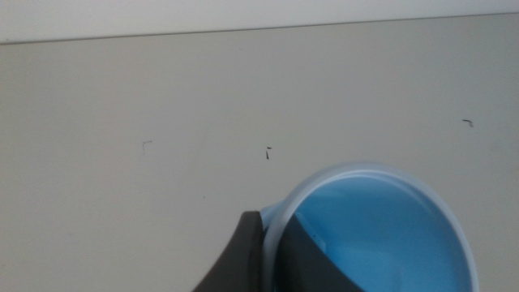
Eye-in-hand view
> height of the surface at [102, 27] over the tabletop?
2.1 cm.
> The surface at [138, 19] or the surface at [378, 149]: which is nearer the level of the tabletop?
The surface at [378, 149].
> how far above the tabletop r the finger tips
20.3 cm.
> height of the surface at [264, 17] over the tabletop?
2.8 cm.
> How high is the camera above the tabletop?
32.2 cm.
